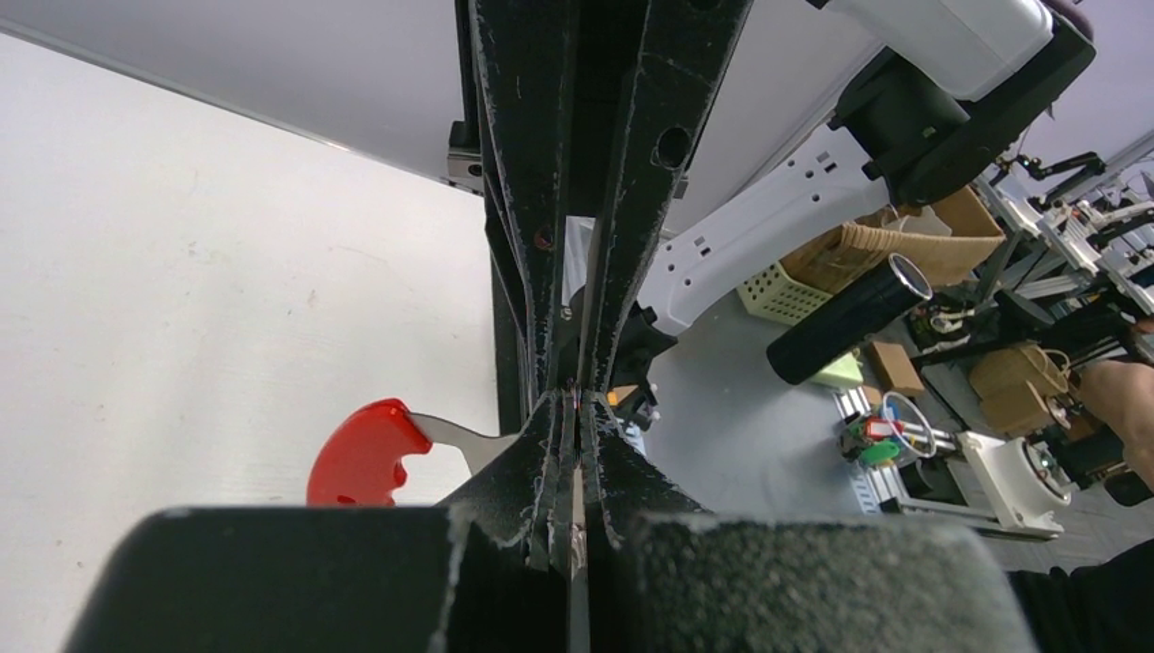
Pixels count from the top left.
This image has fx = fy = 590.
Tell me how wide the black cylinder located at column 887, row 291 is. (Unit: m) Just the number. 0.068
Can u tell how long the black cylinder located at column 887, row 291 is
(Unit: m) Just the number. 0.219
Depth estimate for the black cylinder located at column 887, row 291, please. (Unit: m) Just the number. 0.708
